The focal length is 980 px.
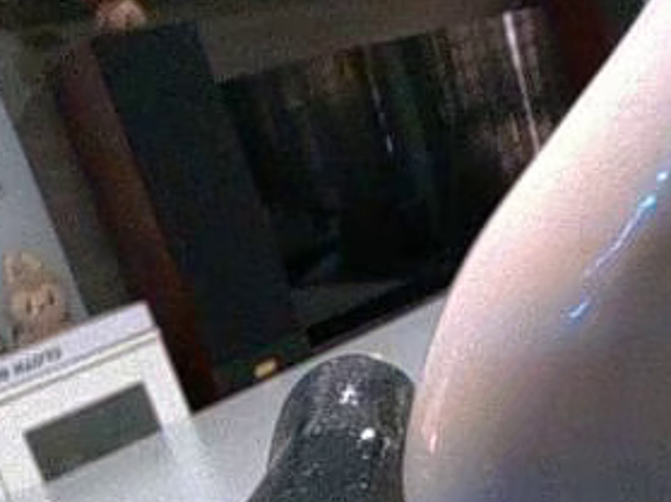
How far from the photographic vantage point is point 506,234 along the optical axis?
0.066 metres

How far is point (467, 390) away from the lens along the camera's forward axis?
65 mm

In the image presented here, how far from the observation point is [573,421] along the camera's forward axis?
5.9cm

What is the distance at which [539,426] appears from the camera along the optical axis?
0.060m
